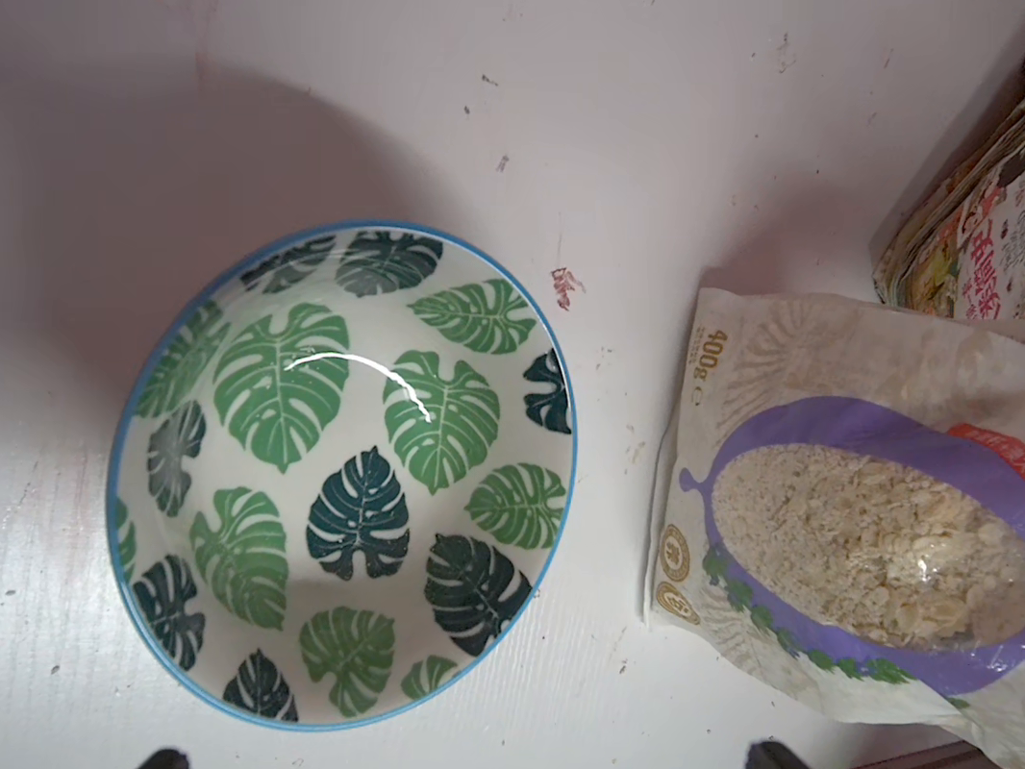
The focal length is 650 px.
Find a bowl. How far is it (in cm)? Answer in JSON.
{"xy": [343, 463], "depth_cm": 20.3}
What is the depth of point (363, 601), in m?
0.20
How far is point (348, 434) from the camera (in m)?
0.20
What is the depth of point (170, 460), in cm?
15.5
